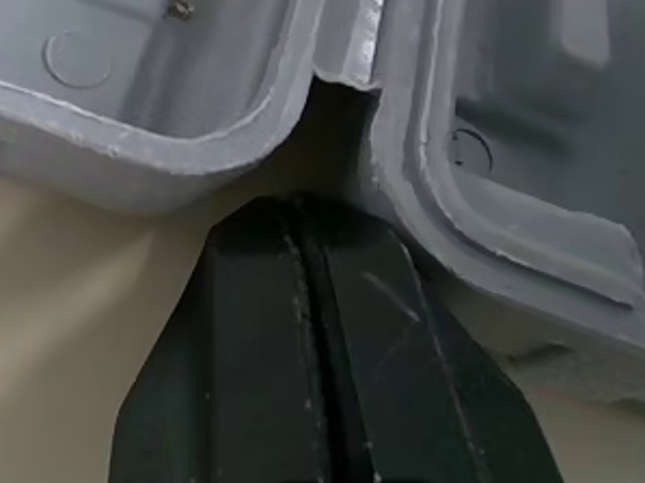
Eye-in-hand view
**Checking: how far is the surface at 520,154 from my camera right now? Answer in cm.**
11.5

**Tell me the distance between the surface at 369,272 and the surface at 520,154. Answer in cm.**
4.7

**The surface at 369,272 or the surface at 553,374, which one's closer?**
surface at 369,272

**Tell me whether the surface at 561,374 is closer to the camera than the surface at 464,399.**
No.

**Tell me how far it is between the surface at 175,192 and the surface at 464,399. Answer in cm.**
3.3

